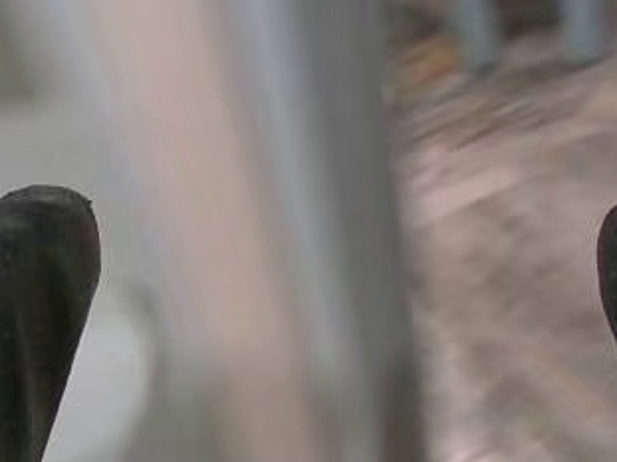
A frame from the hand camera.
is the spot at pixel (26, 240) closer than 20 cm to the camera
Yep.
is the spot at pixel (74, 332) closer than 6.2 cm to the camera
Nope.
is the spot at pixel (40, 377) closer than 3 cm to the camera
Nope.
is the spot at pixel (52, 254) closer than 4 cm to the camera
Nope.
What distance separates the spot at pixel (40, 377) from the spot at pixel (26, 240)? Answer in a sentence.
The direct distance between the spot at pixel (40, 377) and the spot at pixel (26, 240) works out to 0.6 in.
